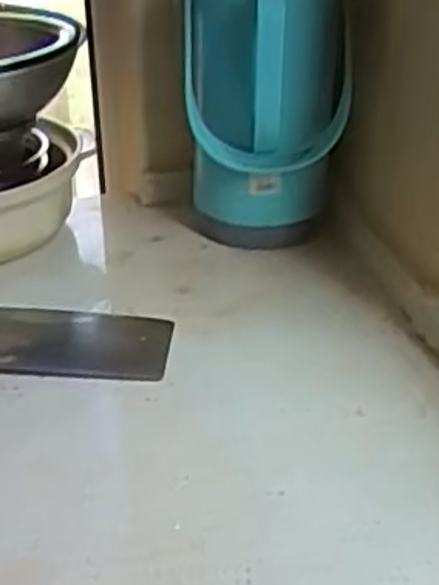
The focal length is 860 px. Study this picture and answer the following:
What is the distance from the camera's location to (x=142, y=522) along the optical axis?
61.7 cm

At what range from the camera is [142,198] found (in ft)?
3.61

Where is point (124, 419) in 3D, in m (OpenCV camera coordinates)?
(-0.081, 0.108, 0.729)

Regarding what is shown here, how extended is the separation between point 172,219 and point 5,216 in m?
0.22

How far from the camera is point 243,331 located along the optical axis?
0.85 meters

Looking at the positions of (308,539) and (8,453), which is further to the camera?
(8,453)

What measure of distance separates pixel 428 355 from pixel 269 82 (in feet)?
1.10

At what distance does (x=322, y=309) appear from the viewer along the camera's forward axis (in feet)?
2.90

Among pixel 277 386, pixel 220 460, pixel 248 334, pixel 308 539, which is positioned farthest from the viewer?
pixel 248 334

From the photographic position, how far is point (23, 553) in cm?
59.3

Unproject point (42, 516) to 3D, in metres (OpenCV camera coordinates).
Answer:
(-0.131, 0.166, 0.623)

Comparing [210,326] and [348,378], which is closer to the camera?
[348,378]

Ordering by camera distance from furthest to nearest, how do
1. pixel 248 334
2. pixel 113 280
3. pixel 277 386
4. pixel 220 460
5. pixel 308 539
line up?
pixel 113 280
pixel 248 334
pixel 277 386
pixel 220 460
pixel 308 539

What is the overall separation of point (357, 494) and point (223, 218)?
1.472ft

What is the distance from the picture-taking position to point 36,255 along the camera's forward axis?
97.5 centimetres

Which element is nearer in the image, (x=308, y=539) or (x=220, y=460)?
(x=308, y=539)

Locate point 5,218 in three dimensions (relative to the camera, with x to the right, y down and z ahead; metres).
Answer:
(-0.230, -0.080, 0.919)

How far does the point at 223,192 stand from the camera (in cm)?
98.6

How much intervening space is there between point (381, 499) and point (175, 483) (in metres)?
0.15

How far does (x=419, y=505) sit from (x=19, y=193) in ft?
1.74

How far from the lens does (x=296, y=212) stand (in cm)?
96.9

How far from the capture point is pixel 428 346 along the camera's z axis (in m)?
0.80

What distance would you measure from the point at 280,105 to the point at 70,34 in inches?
10.09
